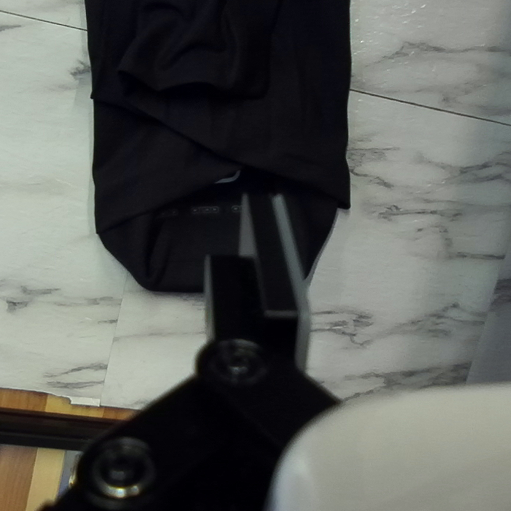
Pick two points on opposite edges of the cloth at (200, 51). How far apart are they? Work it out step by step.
Physical span ≈ 18.6 cm
Endpoints: (90, 51), (349, 51)
Span in the image = 349 − 90 = 259 px
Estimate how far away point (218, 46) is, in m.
0.50
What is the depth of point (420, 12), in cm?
57.2
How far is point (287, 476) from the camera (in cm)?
7.6
